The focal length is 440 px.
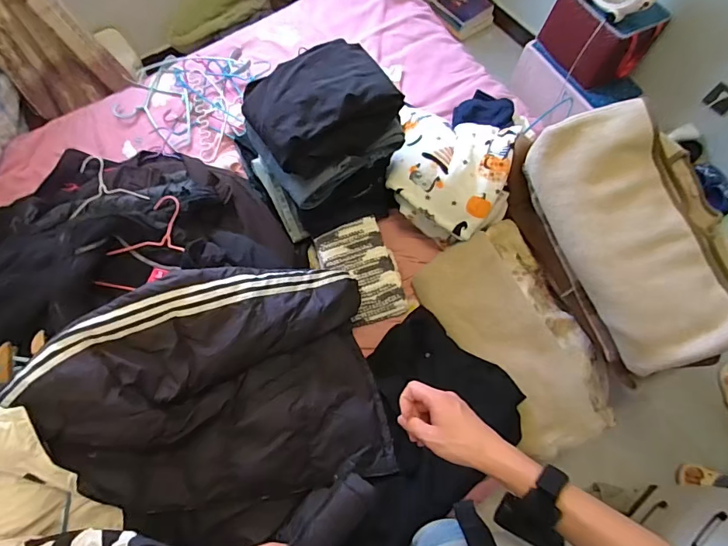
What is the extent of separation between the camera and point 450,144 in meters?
1.043

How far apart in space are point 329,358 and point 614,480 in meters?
1.133

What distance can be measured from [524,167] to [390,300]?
1.398 feet

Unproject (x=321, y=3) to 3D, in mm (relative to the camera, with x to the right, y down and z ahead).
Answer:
(-147, -935, 1534)

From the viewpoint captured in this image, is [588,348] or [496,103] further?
[496,103]

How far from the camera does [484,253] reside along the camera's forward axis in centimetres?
102.6

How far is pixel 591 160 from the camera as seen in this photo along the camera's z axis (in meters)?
0.877

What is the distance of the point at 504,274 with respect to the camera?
1019mm

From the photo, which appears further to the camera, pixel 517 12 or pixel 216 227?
pixel 517 12

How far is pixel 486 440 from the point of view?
482 mm

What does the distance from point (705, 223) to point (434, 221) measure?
539 millimetres

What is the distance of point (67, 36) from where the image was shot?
1.422m

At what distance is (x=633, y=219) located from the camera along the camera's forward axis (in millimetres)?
859

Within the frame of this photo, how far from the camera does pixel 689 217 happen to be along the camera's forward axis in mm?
881

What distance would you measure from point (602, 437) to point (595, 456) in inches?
2.49

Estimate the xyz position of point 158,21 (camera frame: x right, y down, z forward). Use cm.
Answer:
(-91.3, -112.0, 196.8)

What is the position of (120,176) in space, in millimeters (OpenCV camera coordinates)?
(-617, -245, 1121)

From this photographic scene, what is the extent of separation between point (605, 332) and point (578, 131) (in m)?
0.416

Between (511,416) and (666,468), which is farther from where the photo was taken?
(666,468)

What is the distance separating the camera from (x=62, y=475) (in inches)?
27.74

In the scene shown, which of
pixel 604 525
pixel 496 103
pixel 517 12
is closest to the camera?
pixel 604 525

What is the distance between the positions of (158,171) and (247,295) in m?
0.506

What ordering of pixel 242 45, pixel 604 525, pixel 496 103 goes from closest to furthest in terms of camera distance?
1. pixel 604 525
2. pixel 496 103
3. pixel 242 45
